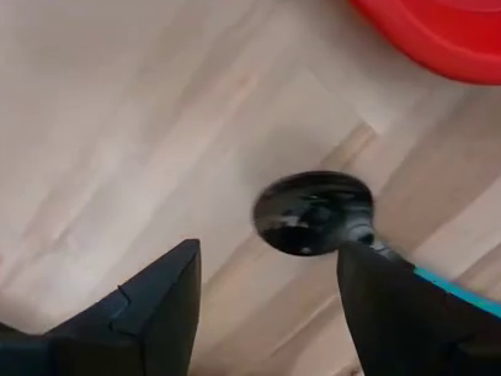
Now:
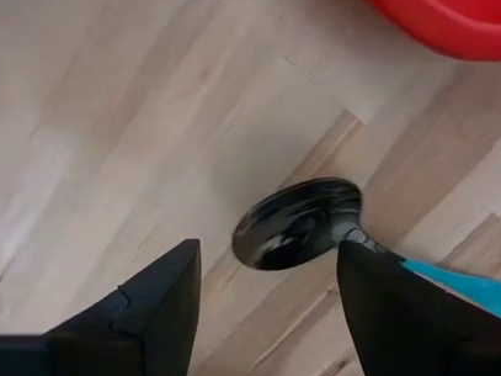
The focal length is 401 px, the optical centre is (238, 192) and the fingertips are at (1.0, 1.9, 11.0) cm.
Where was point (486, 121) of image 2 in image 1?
[498, 144]
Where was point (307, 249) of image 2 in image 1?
[321, 241]
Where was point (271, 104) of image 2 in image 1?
[297, 109]
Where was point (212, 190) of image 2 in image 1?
[241, 176]
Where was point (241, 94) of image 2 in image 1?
[273, 99]
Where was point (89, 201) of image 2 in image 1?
[143, 174]
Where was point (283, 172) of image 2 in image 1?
[303, 168]
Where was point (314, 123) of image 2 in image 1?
[333, 130]
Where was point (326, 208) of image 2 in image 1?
[338, 204]
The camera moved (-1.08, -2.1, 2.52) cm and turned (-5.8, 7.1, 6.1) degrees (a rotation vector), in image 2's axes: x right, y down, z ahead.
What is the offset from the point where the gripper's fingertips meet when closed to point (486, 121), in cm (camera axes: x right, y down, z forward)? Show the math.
Match in image 1: (498, 144)
Lens distortion: small
Corrected for the turn = (498, 144) rotated by (5.8, -7.1, -6.1) degrees = (429, 83)
Shift in x = 429 − 486 = -57 px
Pixels from centre = 429 − 238 = 191 px
Depth = (focal length × move right − pixels from centre × move ahead) / shift = (401 × (-1.08) − 191 × 2.52) / (-57) = (-433.08 − 481.32) / (-57) = -914.4 / (-57) = 16.0 cm
Right of the camera = (x − centre x) × depth / focal length = (486 − 238) × 16.0 / 401 = 9.9 cm
Down from the camera = (y − centre y) × depth / focal length = (121 − 192) × 16.0 / 401 = -2.8 cm
Offset = (right, down, depth) − fingertips = (9.9, -2.8, 16.0) − (1.0, 1.9, 11.0) = (8.9, -4.7, 5.0) cm
Is that point where the fingertips would close? no
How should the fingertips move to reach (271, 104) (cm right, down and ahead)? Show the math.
Match in image 1: (297, 109)
Lens distortion: small
Corrected for the turn = (297, 109) rotated by (5.8, -7.1, -6.1) degrees = (236, 63)
Shift in y = 63 − 104 = -41 px
Pixels from centre = 63 − 192 = -129 px
Depth = (focal length × move down − pixels from centre × move ahead) / shift = (401 × (-2.1) − (-129) × 2.52) / (-41) = (-842.1 − (-325.08)) / (-41) = -517.02 / (-41) = 12.6 cm
Right of the camera = (x − centre x) × depth / focal length = (271 − 238) × 12.6 / 401 = 1.0 cm
Down from the camera = (y − centre y) × depth / focal length = (104 − 192) × 12.6 / 401 = -2.8 cm
Offset = (right, down, depth) − fingertips = (1.0, -2.8, 12.6) − (1.0, 1.9, 11.0) = (0.0, -4.7, 1.6) cm
Is that point where the fingertips would close? no
